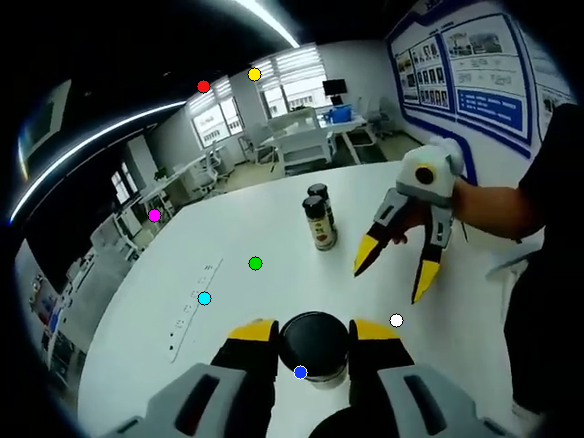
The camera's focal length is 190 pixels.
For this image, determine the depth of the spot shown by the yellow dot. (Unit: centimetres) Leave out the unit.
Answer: 316.8
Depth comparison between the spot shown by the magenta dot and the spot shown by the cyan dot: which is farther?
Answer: spot shown by the magenta dot
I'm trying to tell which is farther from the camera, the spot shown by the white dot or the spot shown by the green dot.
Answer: spot shown by the green dot
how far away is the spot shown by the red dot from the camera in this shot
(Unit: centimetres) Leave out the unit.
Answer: 332.4
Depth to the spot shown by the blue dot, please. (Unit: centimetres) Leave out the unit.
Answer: 8.1
